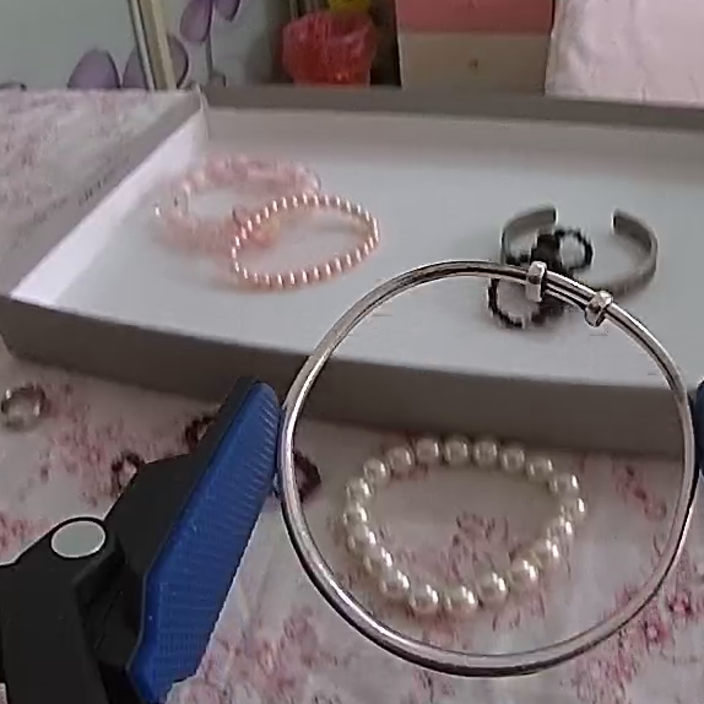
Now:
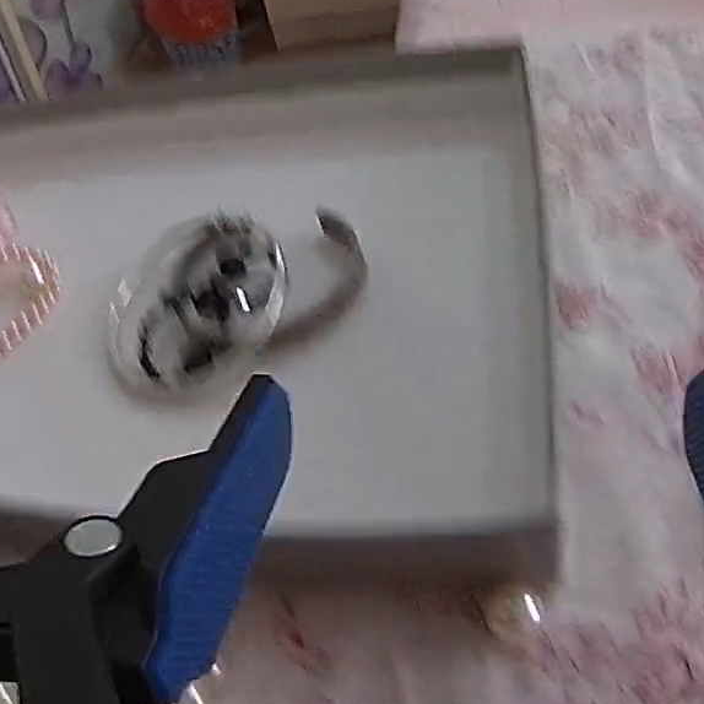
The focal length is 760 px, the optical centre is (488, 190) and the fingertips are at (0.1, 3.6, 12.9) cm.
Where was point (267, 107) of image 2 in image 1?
[536, 130]
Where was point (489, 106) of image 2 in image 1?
out of view
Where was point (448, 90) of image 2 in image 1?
[693, 140]
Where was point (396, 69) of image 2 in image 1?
[646, 117]
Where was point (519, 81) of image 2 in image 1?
out of view
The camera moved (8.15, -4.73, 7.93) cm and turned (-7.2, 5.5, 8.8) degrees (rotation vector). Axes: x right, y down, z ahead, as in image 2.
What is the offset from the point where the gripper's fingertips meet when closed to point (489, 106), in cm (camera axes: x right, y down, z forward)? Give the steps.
Same point in image 1: out of view, so can't triangulate
Depth ≈ 30.5 cm
Right of the camera = (x − centre x) × depth / focal length = (489 − 488) × 30.5 / 760 = 0.0 cm
Down from the camera = (y − centre y) × depth / focal length = (106 − 190) × 30.5 / 760 = -3.4 cm
Offset = (right, down, depth) − fingertips = (0.0, -3.4, 30.5) − (0.1, 3.6, 12.9) = (-0.1, -7.0, 17.6) cm
If I closed now, would that point be between the fingertips? no
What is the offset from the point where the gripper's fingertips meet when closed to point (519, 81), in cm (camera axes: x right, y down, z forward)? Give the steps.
Same point in image 1: out of view, so can't triangulate
Depth ≈ 30.1 cm
Right of the camera = (x − centre x) × depth / focal length = (519 − 488) × 30.1 / 760 = 1.2 cm
Down from the camera = (y − centre y) × depth / focal length = (81 − 190) × 30.1 / 760 = -4.3 cm
Offset = (right, down, depth) − fingertips = (1.2, -4.3, 30.1) − (0.1, 3.6, 12.9) = (1.1, -7.9, 17.2) cm
If I closed now, would that point be between the fingertips? no
